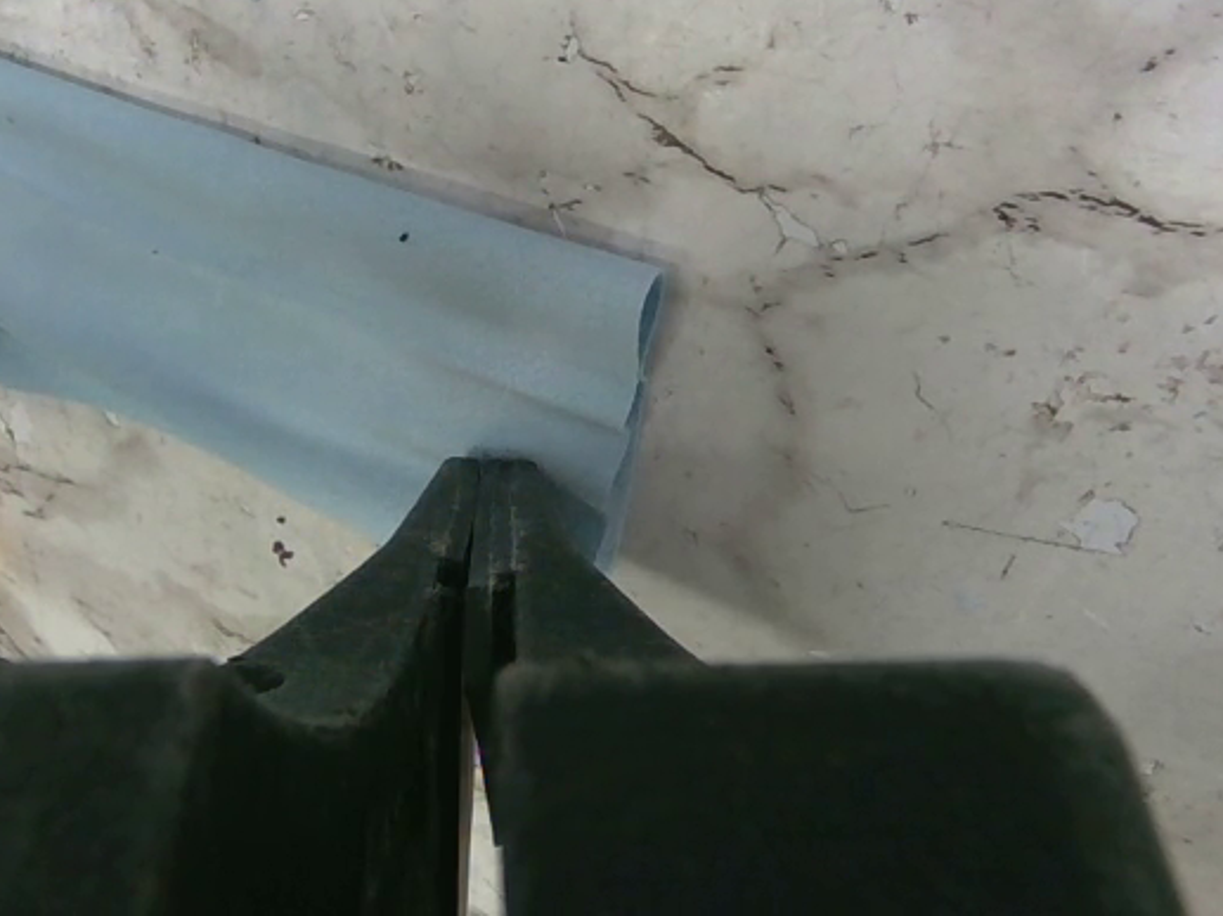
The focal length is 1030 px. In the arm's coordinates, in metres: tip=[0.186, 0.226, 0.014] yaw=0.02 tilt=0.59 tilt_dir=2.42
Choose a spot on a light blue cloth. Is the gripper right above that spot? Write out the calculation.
Light blue cloth: pixel (356, 334)
Going straight down, the gripper lands at: (502, 465)
Offset right in the image ≈ -0.022 m
Offset up in the image ≈ 0.018 m
Image right, in the arm's axes = (cos(yaw), sin(yaw)) = (cos(0.02), sin(0.02)) = (1.000, 0.020)
Image up, in the arm's axes = (-sin(yaw), cos(yaw)) = (-0.020, 1.000)
Move = offset right * image right + offset up * image up = -0.022 * (1.000, 0.020) + 0.018 * (-0.020, 1.000) = (-0.022, 0.018) m
Goal = tip + move = (0.186, 0.226) + (-0.022, 0.018) = (0.164, 0.244) m
Length of the move = sqrt((-0.022)^2 + 0.018^2) = 0.028 m
Lined up (within 0.02 m)? 0.028 >= 0.02, so no
